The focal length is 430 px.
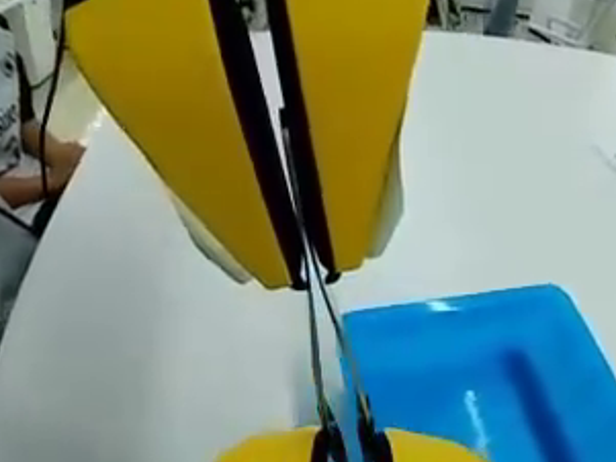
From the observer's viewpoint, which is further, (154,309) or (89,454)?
(154,309)

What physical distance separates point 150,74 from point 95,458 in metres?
0.211

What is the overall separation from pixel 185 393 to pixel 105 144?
320mm

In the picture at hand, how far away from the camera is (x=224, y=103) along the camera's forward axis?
5.2 cm

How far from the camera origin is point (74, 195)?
359mm

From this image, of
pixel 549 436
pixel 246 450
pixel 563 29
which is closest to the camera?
pixel 246 450

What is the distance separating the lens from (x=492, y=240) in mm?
303

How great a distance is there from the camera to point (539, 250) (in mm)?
293

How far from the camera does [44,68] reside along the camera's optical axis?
111.53 inches

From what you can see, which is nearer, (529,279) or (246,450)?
(246,450)

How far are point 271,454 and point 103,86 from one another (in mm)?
80

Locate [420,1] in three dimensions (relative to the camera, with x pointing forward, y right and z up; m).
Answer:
(0.048, 0.014, 0.030)

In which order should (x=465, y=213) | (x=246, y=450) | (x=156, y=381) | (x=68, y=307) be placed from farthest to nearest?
(x=465, y=213) > (x=68, y=307) > (x=156, y=381) > (x=246, y=450)

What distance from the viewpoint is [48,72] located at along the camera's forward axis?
2.910 metres

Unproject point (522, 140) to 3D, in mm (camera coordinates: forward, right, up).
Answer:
(428, 234, 102)

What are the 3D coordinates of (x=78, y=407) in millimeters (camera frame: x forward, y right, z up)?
(205, -131, -97)

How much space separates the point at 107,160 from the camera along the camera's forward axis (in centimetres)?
40.4

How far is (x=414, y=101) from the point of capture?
49.6 cm

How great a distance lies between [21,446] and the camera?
18.1cm

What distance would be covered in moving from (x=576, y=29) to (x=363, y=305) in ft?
7.998

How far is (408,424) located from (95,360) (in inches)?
7.12

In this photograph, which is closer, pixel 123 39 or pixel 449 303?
pixel 123 39

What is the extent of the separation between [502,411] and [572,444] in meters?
0.043
